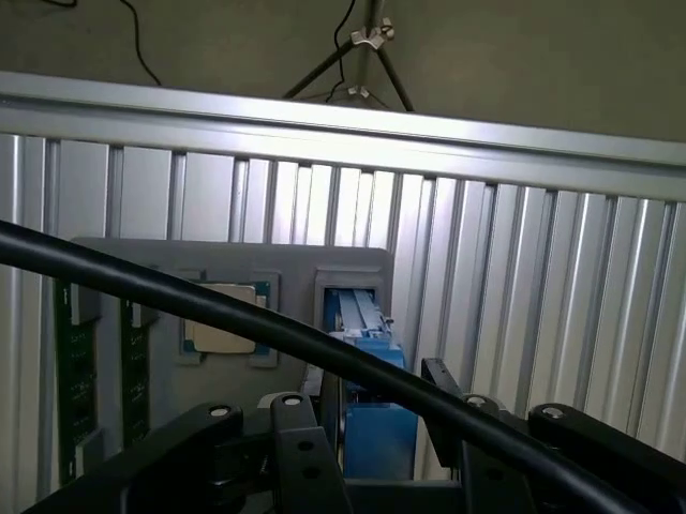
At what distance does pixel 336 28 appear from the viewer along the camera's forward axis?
1.071 m

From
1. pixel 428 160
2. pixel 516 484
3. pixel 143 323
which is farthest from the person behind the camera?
pixel 428 160

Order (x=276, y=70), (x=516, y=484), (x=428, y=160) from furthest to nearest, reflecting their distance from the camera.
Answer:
(x=276, y=70) → (x=428, y=160) → (x=516, y=484)

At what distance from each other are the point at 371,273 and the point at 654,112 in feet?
4.134

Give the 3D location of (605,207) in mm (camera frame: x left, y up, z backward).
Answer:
(-173, 36, -276)

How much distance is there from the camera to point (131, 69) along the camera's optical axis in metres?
1.050

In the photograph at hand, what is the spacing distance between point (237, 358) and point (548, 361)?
0.205m

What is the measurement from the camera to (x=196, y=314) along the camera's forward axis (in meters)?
0.073

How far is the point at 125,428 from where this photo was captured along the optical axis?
0.803 feet

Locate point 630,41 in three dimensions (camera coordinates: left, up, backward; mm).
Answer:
(-772, 591, -1118)

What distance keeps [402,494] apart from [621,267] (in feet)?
0.873

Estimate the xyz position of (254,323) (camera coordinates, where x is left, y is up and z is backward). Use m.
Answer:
(0.016, -0.011, -0.076)

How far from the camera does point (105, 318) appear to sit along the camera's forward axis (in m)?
0.263

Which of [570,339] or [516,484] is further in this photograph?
[570,339]

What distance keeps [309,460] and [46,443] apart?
289 mm

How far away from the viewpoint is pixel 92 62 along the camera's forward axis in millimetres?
1045

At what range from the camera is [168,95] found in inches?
10.08

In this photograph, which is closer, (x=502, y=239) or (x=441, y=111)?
(x=502, y=239)

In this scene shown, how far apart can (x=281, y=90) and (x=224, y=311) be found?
110.3cm

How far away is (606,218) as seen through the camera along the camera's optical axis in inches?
10.88

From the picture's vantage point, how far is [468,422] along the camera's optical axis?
0.081 m

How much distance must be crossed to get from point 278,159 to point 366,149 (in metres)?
0.055
